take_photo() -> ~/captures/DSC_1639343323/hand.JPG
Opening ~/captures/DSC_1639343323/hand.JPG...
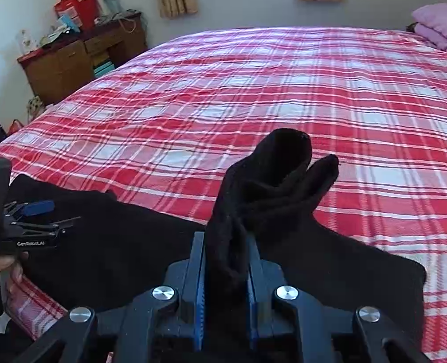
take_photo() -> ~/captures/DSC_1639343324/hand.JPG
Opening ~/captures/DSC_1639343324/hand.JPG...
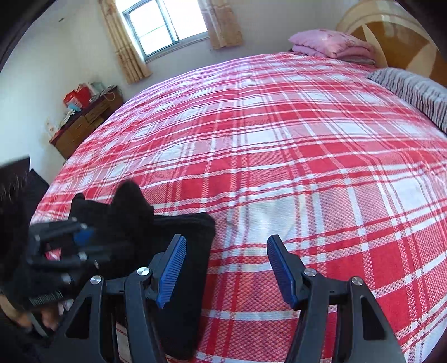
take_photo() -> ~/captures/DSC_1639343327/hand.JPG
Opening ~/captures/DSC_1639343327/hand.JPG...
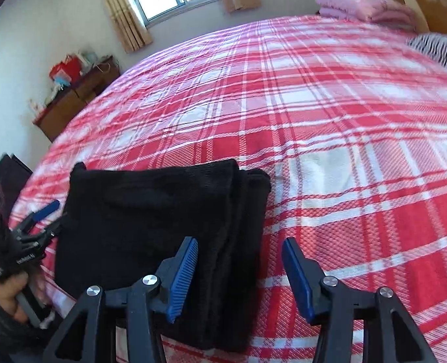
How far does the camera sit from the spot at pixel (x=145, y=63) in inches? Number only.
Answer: 41.8
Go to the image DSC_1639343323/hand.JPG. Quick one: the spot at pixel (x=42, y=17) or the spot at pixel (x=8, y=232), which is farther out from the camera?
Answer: spot at pixel (x=42, y=17)
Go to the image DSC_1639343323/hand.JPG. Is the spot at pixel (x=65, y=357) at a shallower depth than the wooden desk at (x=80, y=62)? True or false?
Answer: true
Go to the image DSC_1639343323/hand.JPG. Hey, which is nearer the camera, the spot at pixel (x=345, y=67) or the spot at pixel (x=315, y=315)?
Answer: spot at pixel (x=315, y=315)
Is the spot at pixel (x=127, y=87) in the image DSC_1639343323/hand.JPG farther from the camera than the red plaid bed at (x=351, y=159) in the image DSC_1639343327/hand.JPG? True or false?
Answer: true
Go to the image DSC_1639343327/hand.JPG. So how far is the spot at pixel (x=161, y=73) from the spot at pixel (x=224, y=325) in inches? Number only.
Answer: 29.3
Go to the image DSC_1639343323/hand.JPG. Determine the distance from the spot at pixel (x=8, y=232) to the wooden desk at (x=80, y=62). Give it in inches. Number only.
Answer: 81.4
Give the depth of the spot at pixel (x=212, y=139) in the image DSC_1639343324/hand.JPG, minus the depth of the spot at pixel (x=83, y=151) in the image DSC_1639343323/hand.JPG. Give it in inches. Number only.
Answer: -8.7
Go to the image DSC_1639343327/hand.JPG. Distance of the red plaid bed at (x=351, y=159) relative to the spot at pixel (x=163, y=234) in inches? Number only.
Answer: 6.6
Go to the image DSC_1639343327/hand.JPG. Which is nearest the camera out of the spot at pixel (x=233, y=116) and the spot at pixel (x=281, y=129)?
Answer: spot at pixel (x=281, y=129)
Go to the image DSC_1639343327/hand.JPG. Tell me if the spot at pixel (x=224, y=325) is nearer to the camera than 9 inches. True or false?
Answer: true
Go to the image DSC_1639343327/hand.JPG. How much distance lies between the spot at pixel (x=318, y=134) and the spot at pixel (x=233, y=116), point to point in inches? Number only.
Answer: 5.1
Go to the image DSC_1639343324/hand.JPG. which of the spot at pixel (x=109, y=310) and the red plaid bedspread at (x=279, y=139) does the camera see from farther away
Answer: red plaid bedspread at (x=279, y=139)
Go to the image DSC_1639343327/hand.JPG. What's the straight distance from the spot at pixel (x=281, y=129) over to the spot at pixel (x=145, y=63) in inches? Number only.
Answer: 48.9
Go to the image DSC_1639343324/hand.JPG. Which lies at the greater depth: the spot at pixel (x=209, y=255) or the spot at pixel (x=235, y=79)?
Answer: spot at pixel (x=235, y=79)
